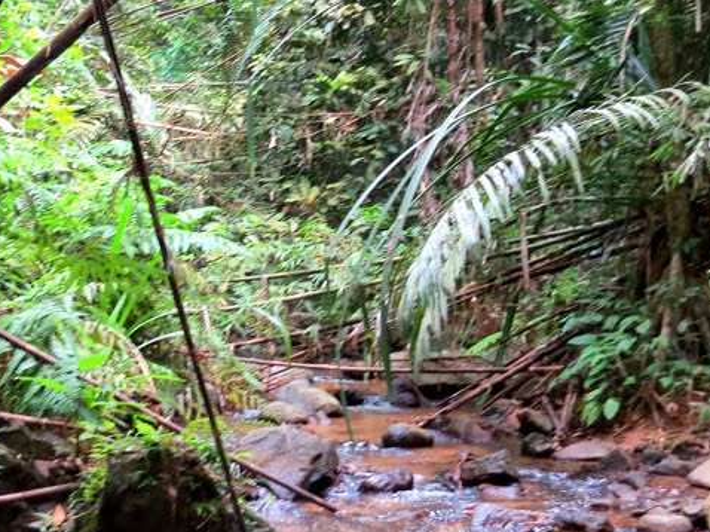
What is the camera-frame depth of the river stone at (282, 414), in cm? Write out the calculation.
Edges: (260, 407), (309, 421)
True size parallel to the image plane ≈ 32.4 cm
Size in the image = sqrt((309 - 260)^2 + (421 - 407)^2) = 51 px
Focal length ≈ 960 px
Depth = focal length * true size / size in the image = 960 * 32.4 / 51 = 609.9 cm
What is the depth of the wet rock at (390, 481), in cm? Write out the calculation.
Edges: (358, 486), (413, 477)
True size parallel to the image plane ≈ 27.5 cm
Size in the image = sqrt((413 - 358)^2 + (486 - 477)^2) = 56 px
Depth = focal length * true size / size in the image = 960 * 27.5 / 56 = 471.4 cm
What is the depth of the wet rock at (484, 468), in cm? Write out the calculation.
Edges: (457, 480), (514, 465)
True size parallel to the image plane ≈ 29.0 cm
Size in the image = sqrt((514 - 457)^2 + (480 - 465)^2) = 59 px
Depth = focal length * true size / size in the image = 960 * 29.0 / 59 = 471.9 cm
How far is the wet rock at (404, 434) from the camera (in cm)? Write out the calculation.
Edges: (382, 434), (434, 437)
True size parallel to the image plane ≈ 30.8 cm
Size in the image = sqrt((434 - 382)^2 + (437 - 434)^2) = 52 px
Depth = focal length * true size / size in the image = 960 * 30.8 / 52 = 568.6 cm
